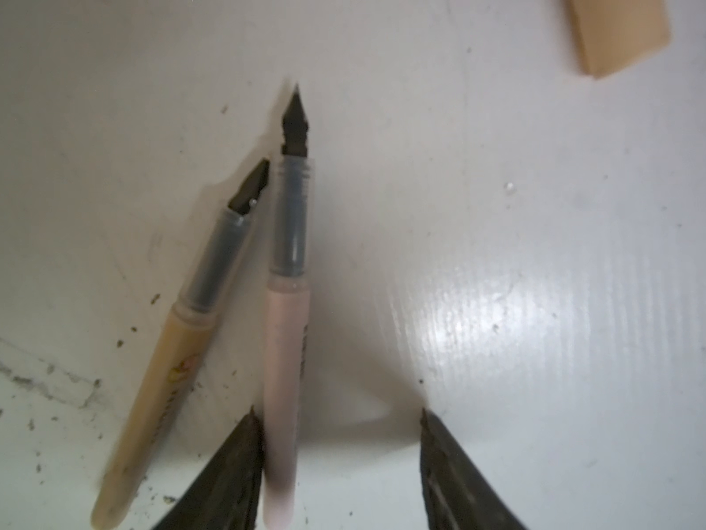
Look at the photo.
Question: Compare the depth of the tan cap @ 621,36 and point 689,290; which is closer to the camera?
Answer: tan cap @ 621,36

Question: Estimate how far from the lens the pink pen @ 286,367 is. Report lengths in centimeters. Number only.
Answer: 8.2

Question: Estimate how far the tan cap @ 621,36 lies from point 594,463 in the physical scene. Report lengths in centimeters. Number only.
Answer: 11.8

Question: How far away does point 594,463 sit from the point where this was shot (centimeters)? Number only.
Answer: 10.4

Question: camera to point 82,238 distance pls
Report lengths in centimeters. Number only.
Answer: 7.9

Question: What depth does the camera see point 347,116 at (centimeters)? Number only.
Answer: 7.3

